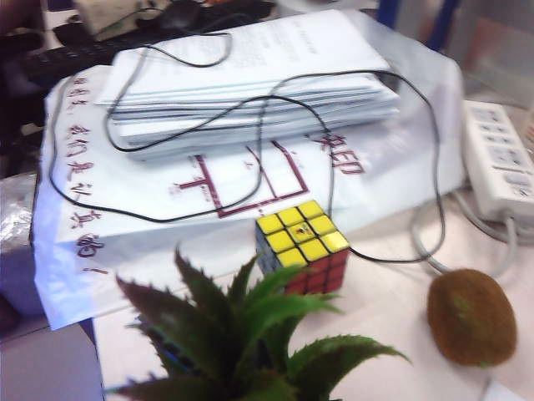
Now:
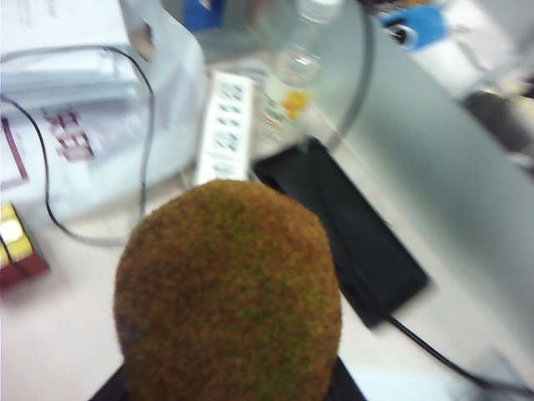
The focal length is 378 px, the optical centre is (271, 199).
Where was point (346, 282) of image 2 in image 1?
out of view
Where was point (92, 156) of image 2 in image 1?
[363, 172]
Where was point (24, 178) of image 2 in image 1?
[305, 190]
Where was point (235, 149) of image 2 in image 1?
[520, 163]
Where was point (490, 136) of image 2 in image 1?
out of view
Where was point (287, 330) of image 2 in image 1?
moved
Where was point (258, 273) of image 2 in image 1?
moved
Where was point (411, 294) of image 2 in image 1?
out of view
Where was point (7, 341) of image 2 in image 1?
hidden
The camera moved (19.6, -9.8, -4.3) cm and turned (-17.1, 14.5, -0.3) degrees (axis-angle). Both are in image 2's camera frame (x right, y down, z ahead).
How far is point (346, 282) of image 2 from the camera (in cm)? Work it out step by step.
In image 1: out of view, so can't triangulate
Depth ~ 45.0 cm
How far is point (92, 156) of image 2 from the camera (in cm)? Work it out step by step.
In image 1: (363, 172)
Lens distortion: small
Corrected for the turn = (363, 172) rotated by (17.1, -14.5, 0.3) degrees = (268, 55)
Disparity in x = 268 - 92 = 176 px
Pixels from centre = 268 - 271 = -3 px
Depth = (focal length * move right - pixels from centre * move ahead) / disparity = (378 * 19.6 - (-3) * (-4.3)) / 176 = (7408.8 - 12.9) / 176 = 7395.9 / 176 = 42.0 cm
